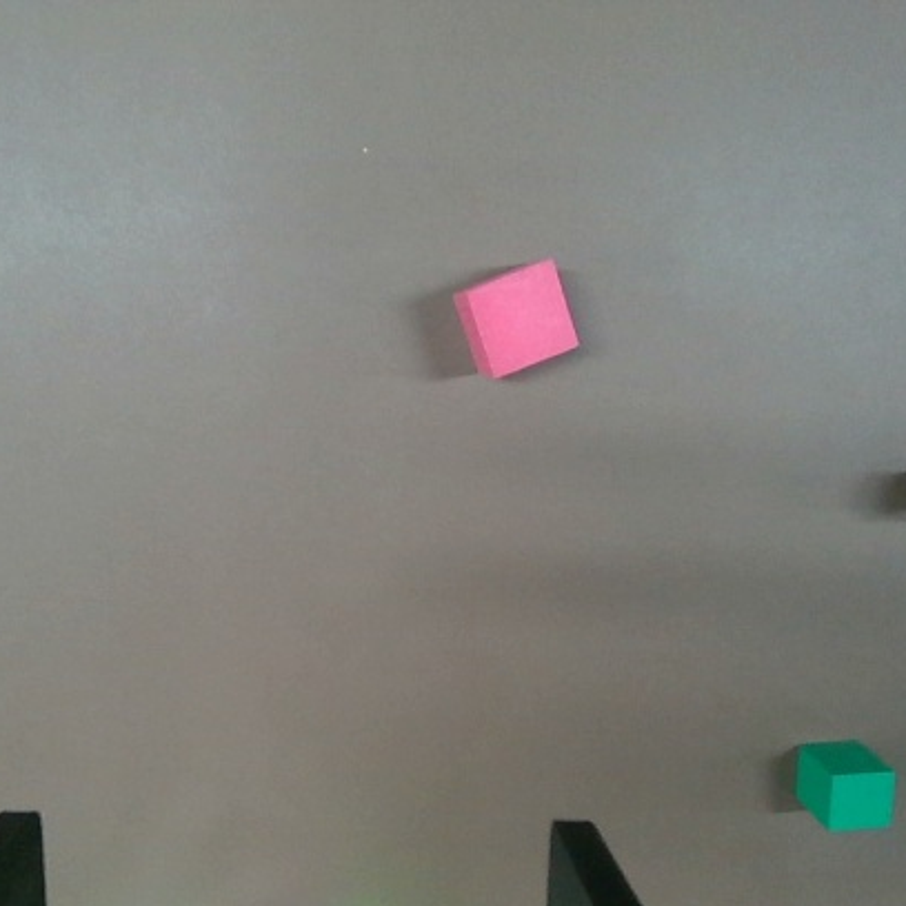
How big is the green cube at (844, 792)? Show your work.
Physical span ≈ 7.2 cm
Opposite edges: (844, 740), (844, 831)
Span in the image = 831 - 740 = 91 px
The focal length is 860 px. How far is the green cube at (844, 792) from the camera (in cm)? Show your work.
Distance from the camera = focal length × physical span / span in the image = 860 × 7.2 / 91 = 68.0 cm
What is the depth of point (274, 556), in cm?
65.4
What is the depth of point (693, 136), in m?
0.583
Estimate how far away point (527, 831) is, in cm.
71.9
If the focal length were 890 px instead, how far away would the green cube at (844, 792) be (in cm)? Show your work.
Distance from the camera = focal length × physical span / span in the image = 890 × 7.2 / 91 = 70.4 cm
